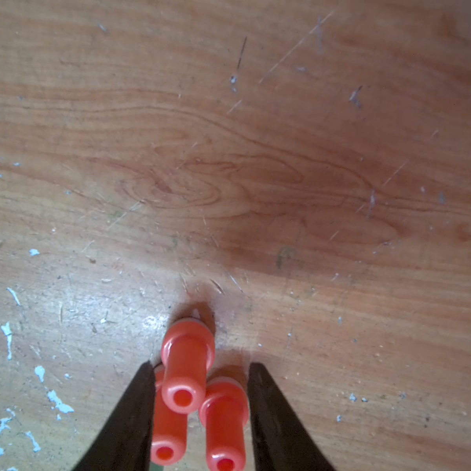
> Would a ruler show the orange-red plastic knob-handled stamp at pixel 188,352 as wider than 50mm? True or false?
False.
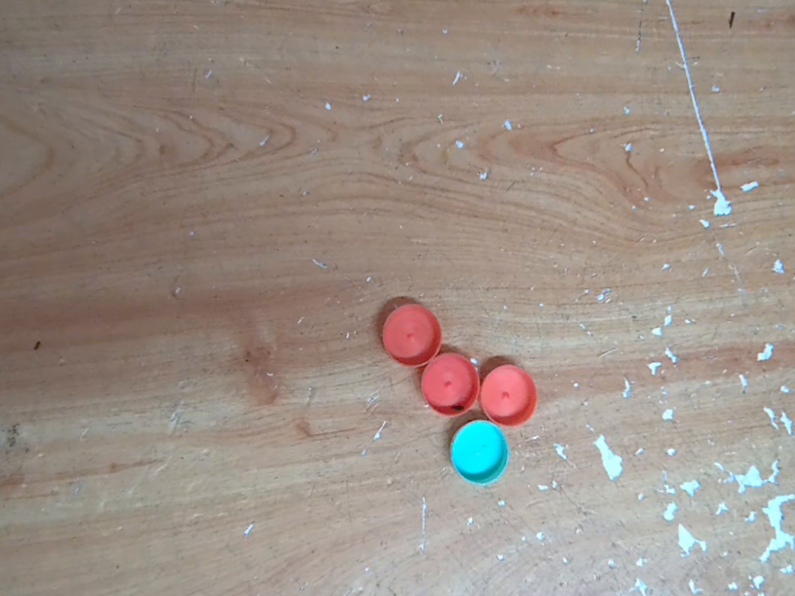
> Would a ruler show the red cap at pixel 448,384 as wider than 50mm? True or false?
False.
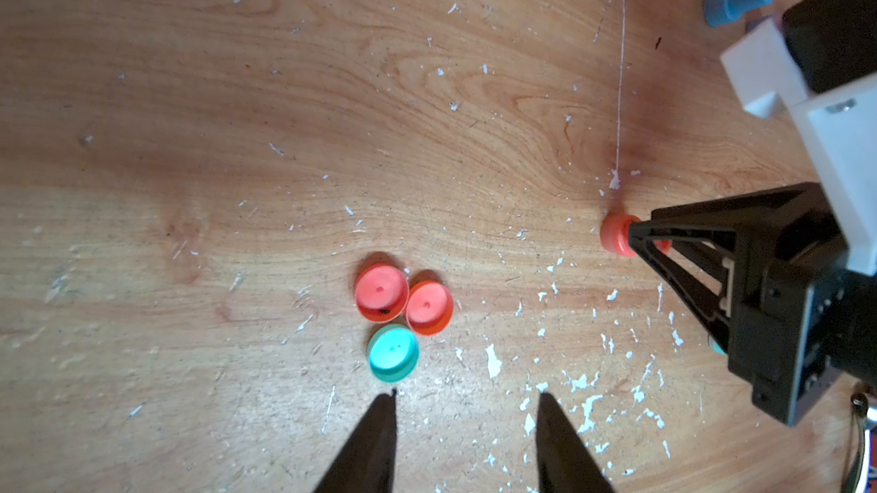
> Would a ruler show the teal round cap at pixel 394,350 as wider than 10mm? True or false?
True.
